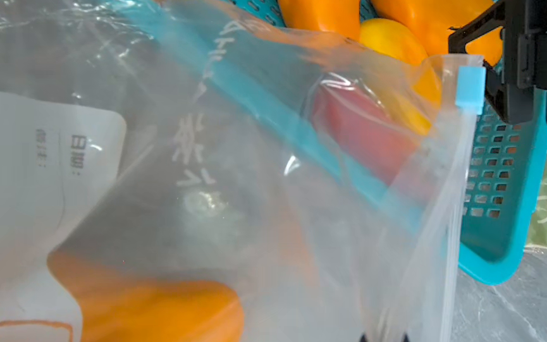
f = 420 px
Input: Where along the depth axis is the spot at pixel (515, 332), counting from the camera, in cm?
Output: 39.4 centimetres
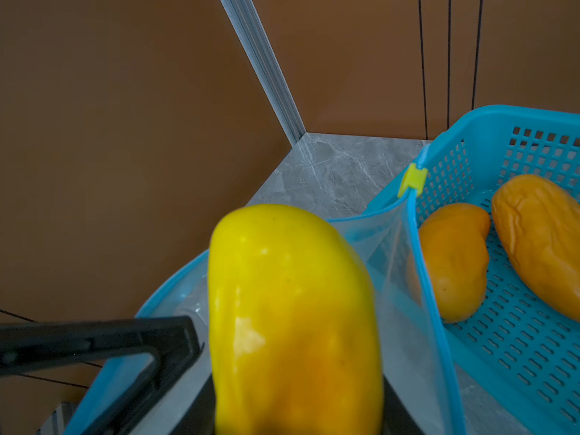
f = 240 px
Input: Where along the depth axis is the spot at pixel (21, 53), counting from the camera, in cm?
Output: 33.2 centimetres
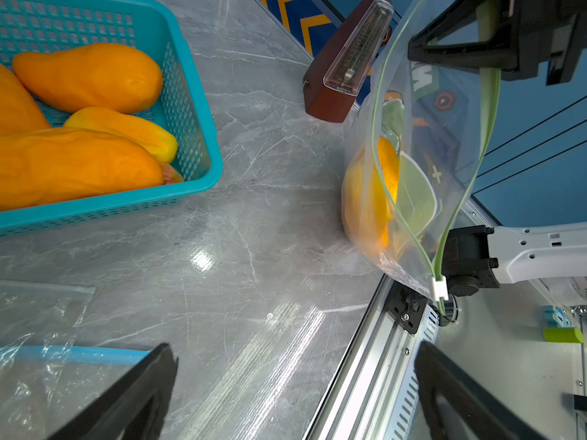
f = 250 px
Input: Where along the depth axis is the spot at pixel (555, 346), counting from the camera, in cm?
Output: 57.9 centimetres
